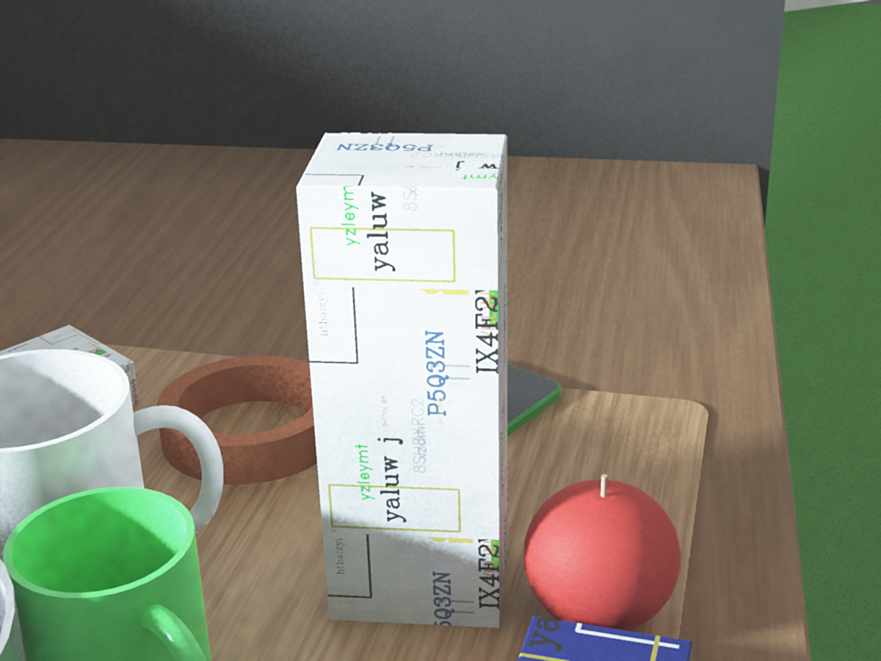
- distance camera to the box near (x=410, y=372): 56.5 centimetres
- the box near (x=410, y=372) distance from the surface at (x=446, y=126): 63.4 centimetres
- the surface at (x=879, y=324) to the surface at (x=861, y=288) dist: 16.0 centimetres
- the surface at (x=105, y=583) depth from viewpoint: 59.3 centimetres
- shallower of the surface at (x=428, y=170) and the surface at (x=269, y=225): The surface at (x=428, y=170)
- the surface at (x=861, y=288) rearward offset from the surface at (x=446, y=126): 162.4 centimetres
